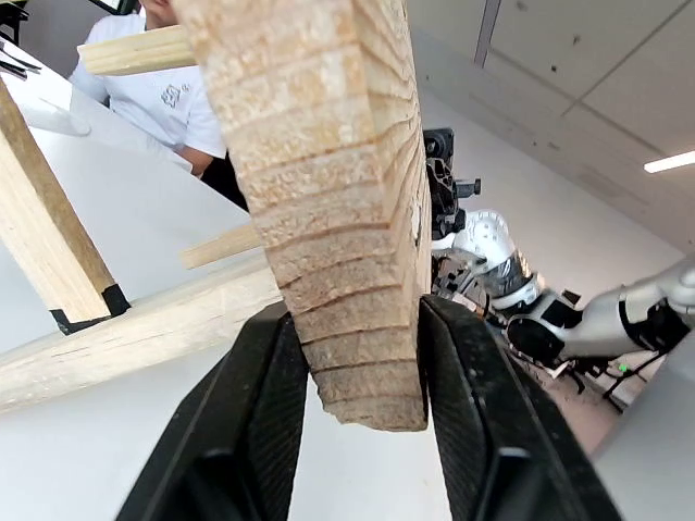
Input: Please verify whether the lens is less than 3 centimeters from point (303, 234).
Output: nope
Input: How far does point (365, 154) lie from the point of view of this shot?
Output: approximately 6.4 centimeters
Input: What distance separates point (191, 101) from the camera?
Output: approximately 106.6 centimeters
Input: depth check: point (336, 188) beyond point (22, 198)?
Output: nope
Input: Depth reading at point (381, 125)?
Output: approximately 6.8 centimeters
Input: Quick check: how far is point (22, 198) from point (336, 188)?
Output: approximately 15.0 centimeters
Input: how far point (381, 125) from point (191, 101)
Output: approximately 119.9 centimeters
